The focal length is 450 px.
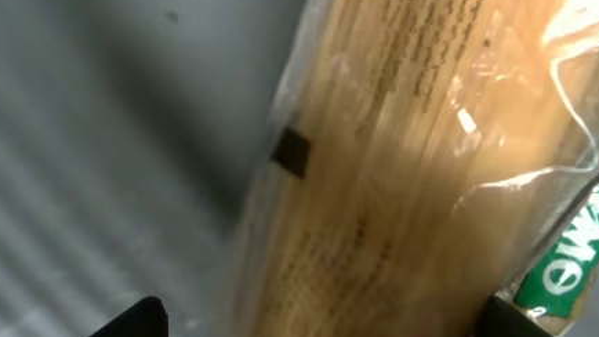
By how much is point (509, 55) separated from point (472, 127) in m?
0.01

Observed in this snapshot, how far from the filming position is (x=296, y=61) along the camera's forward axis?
0.357 ft

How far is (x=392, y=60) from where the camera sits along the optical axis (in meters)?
0.08

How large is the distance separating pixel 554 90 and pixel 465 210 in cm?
2.5

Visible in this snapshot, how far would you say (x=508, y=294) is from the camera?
8.9 centimetres

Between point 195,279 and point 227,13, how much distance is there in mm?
73

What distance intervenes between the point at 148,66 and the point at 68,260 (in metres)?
0.06

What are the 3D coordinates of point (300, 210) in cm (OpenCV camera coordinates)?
(0.0, 0.8, 8.6)

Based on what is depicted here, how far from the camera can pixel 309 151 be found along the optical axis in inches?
3.30

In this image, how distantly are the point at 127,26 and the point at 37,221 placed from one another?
60 mm

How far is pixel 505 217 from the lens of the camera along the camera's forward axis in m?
0.08

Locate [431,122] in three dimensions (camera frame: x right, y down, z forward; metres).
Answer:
(0.023, -0.008, 0.076)

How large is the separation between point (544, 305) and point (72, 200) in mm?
119

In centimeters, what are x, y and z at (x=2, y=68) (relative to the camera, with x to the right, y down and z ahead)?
(-7.5, -2.5, 11.4)

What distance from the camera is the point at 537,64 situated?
73mm

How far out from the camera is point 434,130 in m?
0.08

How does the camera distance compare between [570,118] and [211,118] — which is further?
[211,118]

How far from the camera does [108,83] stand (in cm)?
11.4

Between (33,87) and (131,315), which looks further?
(33,87)

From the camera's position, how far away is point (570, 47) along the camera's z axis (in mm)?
72
